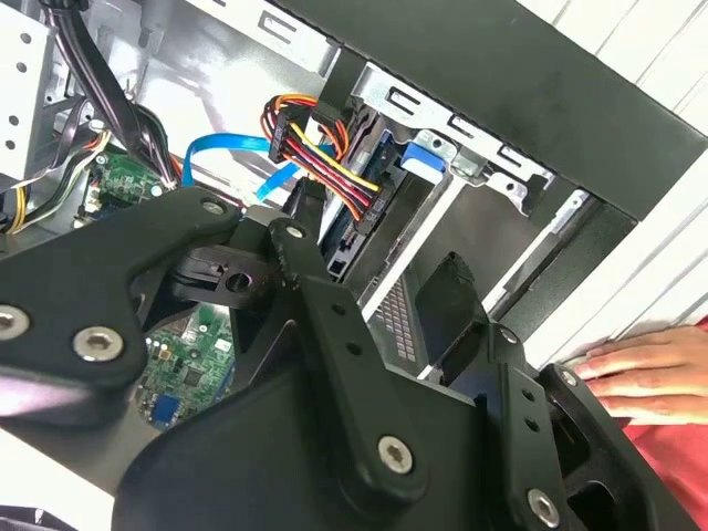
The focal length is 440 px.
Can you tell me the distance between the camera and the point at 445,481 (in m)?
0.070

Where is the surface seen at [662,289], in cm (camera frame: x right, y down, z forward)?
(28.5, 2.4, 39.9)

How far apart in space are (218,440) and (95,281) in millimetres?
33

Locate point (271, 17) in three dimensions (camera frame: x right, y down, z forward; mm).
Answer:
(-25, -77, 137)

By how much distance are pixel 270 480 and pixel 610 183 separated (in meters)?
0.158

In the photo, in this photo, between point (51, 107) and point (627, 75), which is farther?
point (627, 75)

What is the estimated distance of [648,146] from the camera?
15.4 cm

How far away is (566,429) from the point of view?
0.331 feet

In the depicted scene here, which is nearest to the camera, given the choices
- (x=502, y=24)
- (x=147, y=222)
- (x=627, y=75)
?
(x=147, y=222)

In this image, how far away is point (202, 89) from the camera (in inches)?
12.06

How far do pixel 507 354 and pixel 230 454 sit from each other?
0.250ft

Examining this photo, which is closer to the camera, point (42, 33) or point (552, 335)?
point (42, 33)

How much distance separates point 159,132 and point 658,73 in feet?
1.115

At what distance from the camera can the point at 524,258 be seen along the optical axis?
0.185m

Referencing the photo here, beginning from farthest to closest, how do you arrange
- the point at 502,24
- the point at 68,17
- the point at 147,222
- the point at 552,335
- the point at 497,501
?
1. the point at 552,335
2. the point at 68,17
3. the point at 502,24
4. the point at 147,222
5. the point at 497,501

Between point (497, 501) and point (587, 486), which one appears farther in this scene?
point (587, 486)

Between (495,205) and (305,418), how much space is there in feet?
0.718

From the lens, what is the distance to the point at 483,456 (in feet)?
0.258

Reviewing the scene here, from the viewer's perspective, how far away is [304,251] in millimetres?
105

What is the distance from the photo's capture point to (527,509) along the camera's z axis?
63 millimetres

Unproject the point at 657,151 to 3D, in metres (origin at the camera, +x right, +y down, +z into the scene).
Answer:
(0.109, -0.040, 0.155)

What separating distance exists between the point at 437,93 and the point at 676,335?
396 millimetres

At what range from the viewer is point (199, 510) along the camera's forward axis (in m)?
0.052
